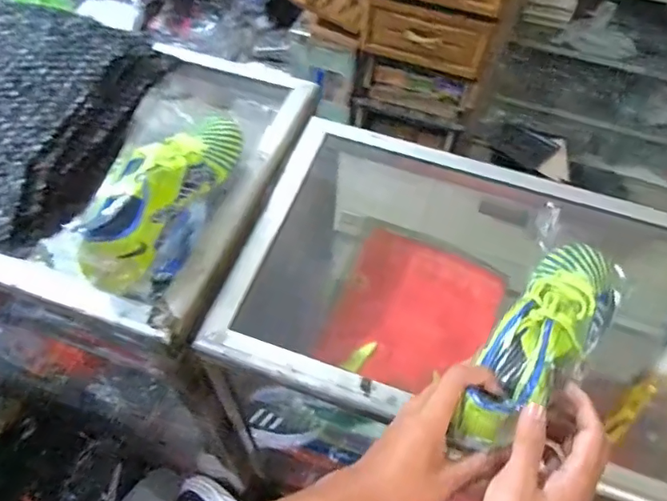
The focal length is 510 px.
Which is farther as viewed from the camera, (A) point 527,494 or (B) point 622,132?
(B) point 622,132

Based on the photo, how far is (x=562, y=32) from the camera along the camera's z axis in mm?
1639

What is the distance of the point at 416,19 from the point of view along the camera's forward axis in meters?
1.587

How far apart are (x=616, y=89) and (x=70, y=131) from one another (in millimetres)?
1748

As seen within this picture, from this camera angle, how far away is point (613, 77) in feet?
5.647

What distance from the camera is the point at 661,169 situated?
198.1 cm

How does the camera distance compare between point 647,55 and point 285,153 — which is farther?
point 647,55

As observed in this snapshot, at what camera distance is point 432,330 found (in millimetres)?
672

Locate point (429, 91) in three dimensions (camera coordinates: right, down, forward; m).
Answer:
(0.339, -0.558, 1.804)

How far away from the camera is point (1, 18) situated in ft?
2.277

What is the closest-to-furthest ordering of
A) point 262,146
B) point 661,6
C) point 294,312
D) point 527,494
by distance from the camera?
point 527,494
point 262,146
point 294,312
point 661,6

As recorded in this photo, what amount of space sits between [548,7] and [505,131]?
0.411 metres

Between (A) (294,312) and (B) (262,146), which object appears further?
(A) (294,312)

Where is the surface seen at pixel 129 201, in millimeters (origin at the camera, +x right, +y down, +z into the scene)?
(-197, -47, 496)

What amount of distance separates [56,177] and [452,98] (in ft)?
4.885

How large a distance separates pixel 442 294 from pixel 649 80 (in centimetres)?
145.2

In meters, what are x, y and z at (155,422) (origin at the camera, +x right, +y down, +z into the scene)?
(-0.438, 0.422, 1.264)

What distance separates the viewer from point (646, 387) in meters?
0.520

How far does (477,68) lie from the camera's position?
64.25 inches

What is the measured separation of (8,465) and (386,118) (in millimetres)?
1587

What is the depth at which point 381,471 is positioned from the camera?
0.418 m

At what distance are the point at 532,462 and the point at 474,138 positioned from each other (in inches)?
64.84

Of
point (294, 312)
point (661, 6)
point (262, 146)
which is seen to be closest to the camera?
point (262, 146)
